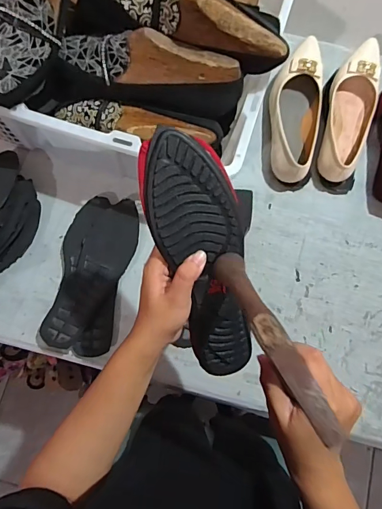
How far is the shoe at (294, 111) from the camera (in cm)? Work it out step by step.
Edge pixels: (303, 41), (294, 186)
Physical span across the view ≈ 24.5 cm
Span in the image = √((303 − 294)² + (186 − 41)²) = 145 px
Focal length ≈ 390 px
Distance from the camera = focal length × physical span / span in the image = 390 × 24.5 / 145 = 65.9 cm
